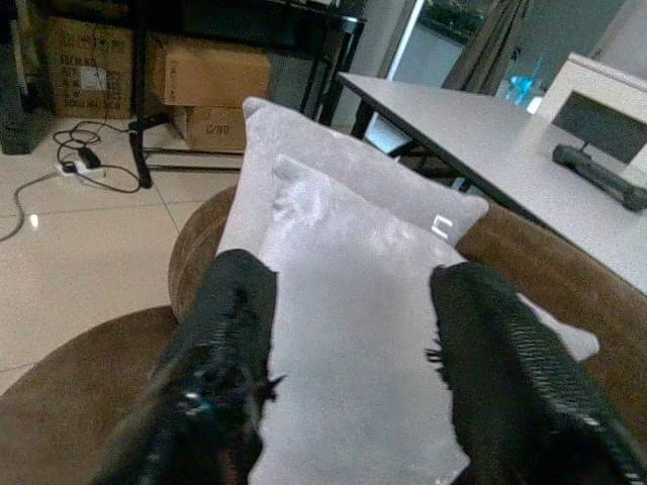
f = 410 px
Input: Would you say the spot at 520,22 is behind the spot at 419,131, depth-wise, from the camera's view? (yes/no)
Output: Yes
Input: Need the closer of the spot at 28,357 and the spot at 93,437 to the camera.
Output: The spot at 93,437
Input: Between the spot at 93,437 and the spot at 577,110, what's the distance?
Output: Around 51.2 inches
Input: Is the spot at 577,110 less than 20 inches from the camera? (yes/no)
Output: No
